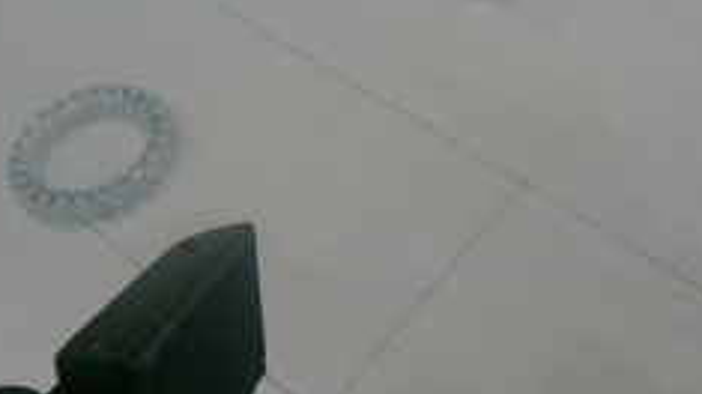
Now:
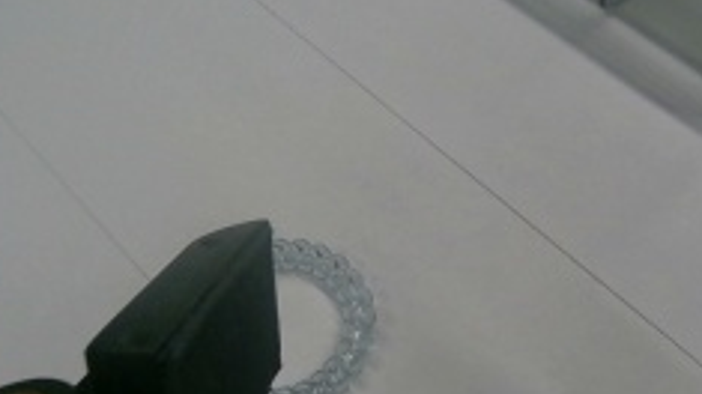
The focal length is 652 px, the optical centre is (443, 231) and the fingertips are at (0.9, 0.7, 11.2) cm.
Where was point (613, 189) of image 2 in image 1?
[389, 34]
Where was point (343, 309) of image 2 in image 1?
[151, 130]
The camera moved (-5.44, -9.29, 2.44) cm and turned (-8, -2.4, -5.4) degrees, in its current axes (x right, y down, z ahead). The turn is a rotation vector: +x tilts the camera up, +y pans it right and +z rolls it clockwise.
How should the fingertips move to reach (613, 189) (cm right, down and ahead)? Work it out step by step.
Same point in image 1: (389, 34)
Lens distortion: small
Without the rotation = (389, 34) rotated by (8, 2.4, 5.4) degrees = (438, -73)
Shift in y = -73 - 189 = -262 px
Pixels from centre = -73 - 231 = -304 px
Depth = (focal length * move down - pixels from centre * move ahead) / shift = (652 * (-9.29) - (-304) * 2.44) / (-262) = (-6057.08 - (-741.76)) / (-262) = -5315.32 / (-262) = 20.3 cm
Right of the camera = (x - centre x) * depth / focal length = (613 - 443) * 20.3 / 652 = 5.3 cm
Down from the camera = (y - centre y) * depth / focal length = (189 - 231) * 20.3 / 652 = -1.3 cm
Offset = (right, down, depth) - fingertips = (5.3, -1.3, 20.3) - (0.9, 0.7, 11.2) = (4.4, -2.0, 9.1) cm
If I closed now, would that point be between the fingertips? no
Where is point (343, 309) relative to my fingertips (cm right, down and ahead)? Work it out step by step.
Same point in image 1: (151, 130)
Lens distortion: small
Without the rotation = (151, 130) rotated by (8, 2.4, 5.4) degrees = (189, 10)
Shift in y = 10 - 309 = -299 px
Pixels from centre = 10 - 231 = -221 px
Depth = (focal length * move down - pixels from centre * move ahead) / shift = (652 * (-9.29) - (-221) * 2.44) / (-299) = (-6057.08 - (-539.24)) / (-299) = -5517.84 / (-299) = 18.5 cm
Right of the camera = (x - centre x) * depth / focal length = (343 - 443) * 18.5 / 652 = -2.8 cm
Down from the camera = (y - centre y) * depth / focal length = (309 - 231) * 18.5 / 652 = 2.2 cm
Offset = (right, down, depth) - fingertips = (-2.8, 2.2, 18.5) - (0.9, 0.7, 11.2) = (-3.7, 1.5, 7.3) cm
If I closed now, would that point be between the fingertips? no
